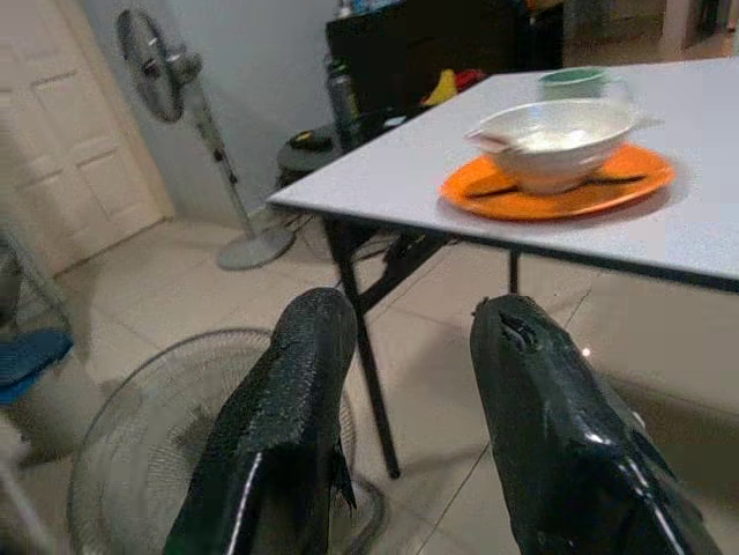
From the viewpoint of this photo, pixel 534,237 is 428 millimeters away.
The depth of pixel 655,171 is 468 millimeters.
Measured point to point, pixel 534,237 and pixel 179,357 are 532 millimeters apart.
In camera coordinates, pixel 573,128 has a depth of 514 millimeters.
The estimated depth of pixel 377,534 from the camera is 909 millimeters.
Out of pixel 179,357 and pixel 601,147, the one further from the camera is pixel 179,357.
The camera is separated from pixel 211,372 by 726 millimeters.
